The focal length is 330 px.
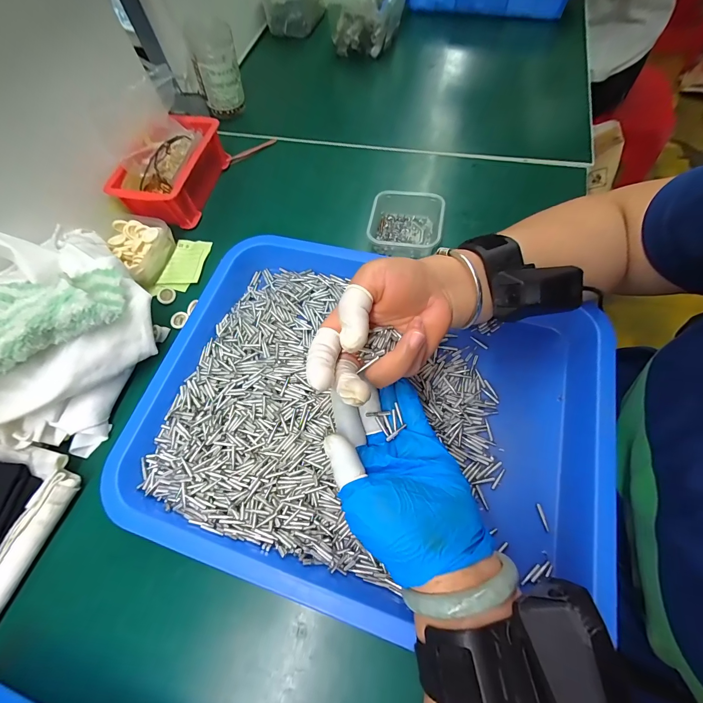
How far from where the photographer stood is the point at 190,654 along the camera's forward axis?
0.25 m

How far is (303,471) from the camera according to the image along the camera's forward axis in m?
0.28

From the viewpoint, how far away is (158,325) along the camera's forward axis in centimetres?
35.9

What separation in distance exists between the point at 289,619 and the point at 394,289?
0.25m

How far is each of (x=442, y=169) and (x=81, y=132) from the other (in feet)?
1.44

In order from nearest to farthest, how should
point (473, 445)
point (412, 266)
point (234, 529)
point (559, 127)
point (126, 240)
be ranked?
point (412, 266) → point (234, 529) → point (473, 445) → point (126, 240) → point (559, 127)

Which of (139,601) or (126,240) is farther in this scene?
(126,240)

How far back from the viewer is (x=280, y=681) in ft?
0.76

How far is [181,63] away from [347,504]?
60.7 centimetres

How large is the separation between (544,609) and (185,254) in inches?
17.82

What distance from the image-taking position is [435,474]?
0.22 metres

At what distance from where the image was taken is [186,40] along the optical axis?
446 millimetres

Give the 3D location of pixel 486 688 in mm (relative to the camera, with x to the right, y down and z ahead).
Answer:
(62, 154, 152)

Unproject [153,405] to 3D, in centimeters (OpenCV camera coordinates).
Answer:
(-18.5, 5.1, 31.0)

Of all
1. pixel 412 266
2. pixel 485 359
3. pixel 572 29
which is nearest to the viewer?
pixel 412 266

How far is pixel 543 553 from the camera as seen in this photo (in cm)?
24.9

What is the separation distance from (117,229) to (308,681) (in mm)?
483

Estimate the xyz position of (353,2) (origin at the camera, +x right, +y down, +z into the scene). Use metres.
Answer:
(0.003, -0.551, 0.522)

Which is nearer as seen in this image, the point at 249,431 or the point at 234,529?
the point at 234,529

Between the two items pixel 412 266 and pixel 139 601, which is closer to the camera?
pixel 412 266

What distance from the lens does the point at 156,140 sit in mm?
423

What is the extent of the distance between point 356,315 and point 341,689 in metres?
0.26

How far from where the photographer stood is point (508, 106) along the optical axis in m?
0.77
